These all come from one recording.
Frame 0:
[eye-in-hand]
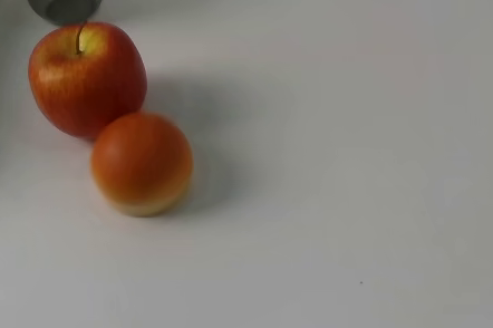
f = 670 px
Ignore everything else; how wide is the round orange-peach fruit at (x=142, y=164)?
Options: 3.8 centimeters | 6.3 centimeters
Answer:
6.3 centimeters
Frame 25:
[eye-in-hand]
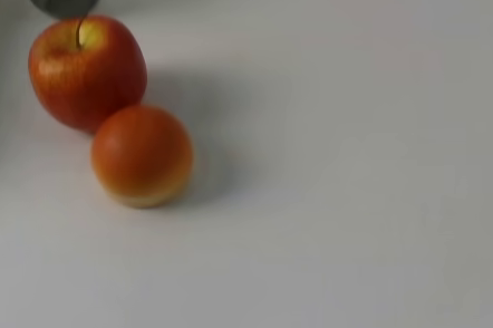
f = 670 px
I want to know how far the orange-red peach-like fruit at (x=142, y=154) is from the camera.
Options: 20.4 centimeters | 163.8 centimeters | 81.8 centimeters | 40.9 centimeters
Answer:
40.9 centimeters
